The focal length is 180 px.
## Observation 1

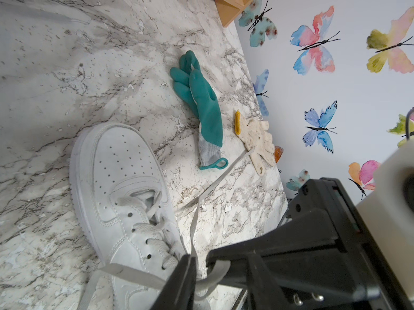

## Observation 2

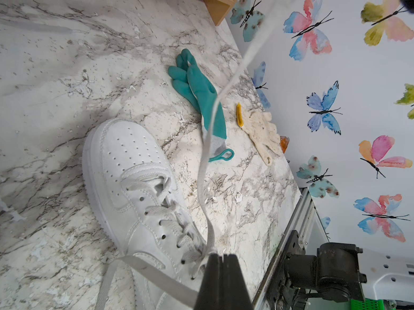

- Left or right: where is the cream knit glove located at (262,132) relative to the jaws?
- Right
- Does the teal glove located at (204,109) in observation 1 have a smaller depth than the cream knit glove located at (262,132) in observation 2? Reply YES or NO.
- YES
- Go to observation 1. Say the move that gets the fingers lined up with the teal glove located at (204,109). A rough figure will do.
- Left by 29mm, then up by 23mm
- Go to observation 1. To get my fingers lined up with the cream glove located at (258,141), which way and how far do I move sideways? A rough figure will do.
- Right by 110mm
